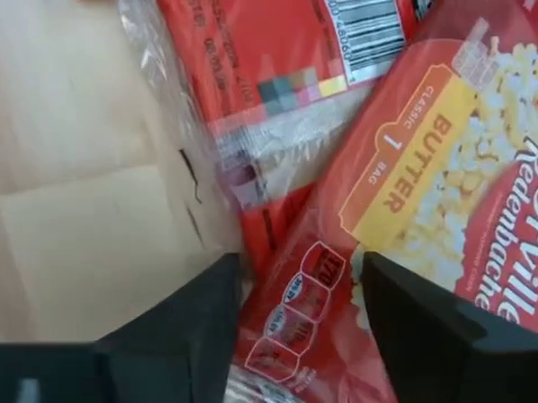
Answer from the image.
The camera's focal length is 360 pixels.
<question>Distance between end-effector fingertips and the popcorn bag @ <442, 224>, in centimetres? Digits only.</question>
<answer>4.4</answer>
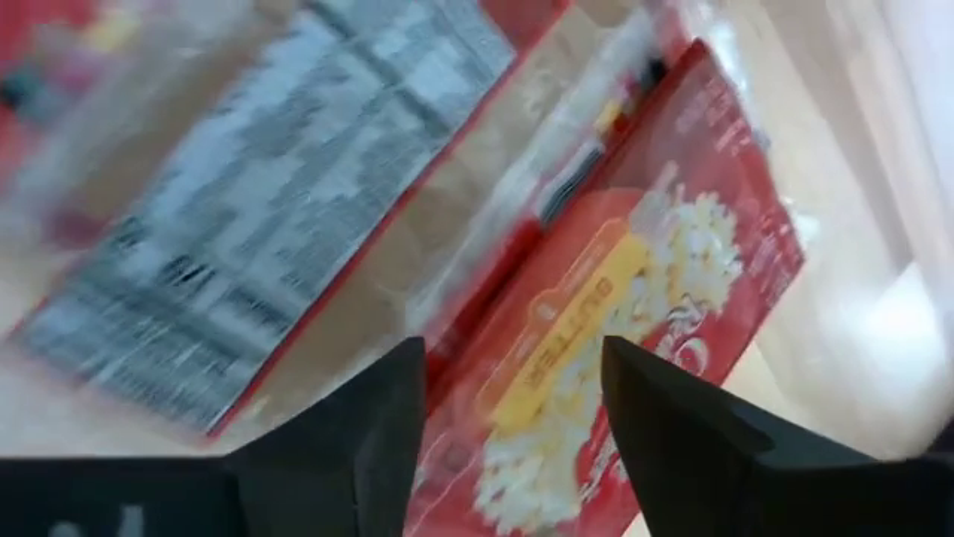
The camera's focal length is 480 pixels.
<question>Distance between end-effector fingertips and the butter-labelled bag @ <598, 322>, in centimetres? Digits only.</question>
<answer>3.7</answer>
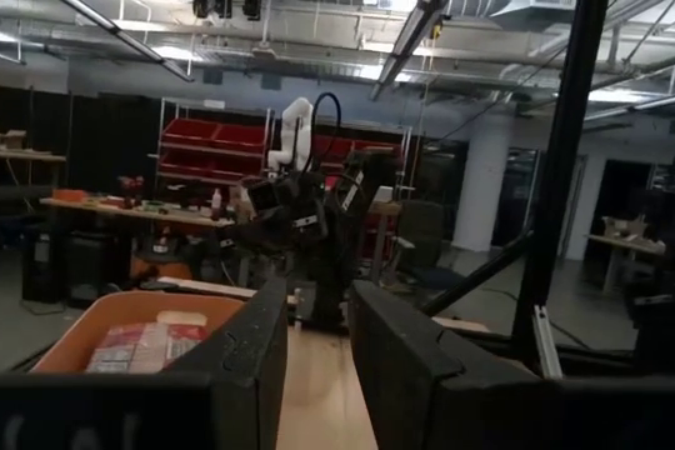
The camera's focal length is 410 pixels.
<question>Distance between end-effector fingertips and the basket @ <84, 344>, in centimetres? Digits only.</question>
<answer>37.5</answer>
